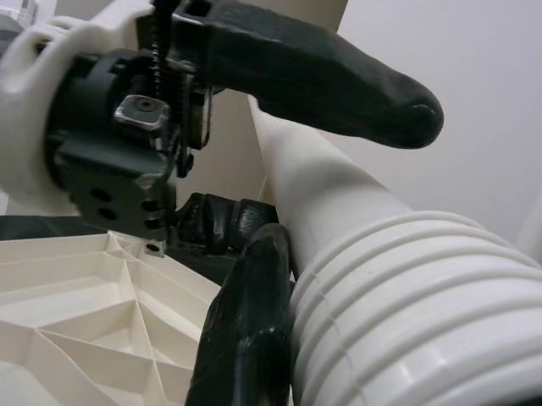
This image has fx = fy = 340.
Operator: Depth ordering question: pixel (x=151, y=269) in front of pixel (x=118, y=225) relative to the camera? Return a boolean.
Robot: False
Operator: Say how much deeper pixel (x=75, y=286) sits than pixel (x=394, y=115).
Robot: Approx. 276 mm
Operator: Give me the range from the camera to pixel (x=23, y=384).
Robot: Approx. 220 mm
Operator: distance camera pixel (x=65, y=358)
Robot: Approx. 235 mm
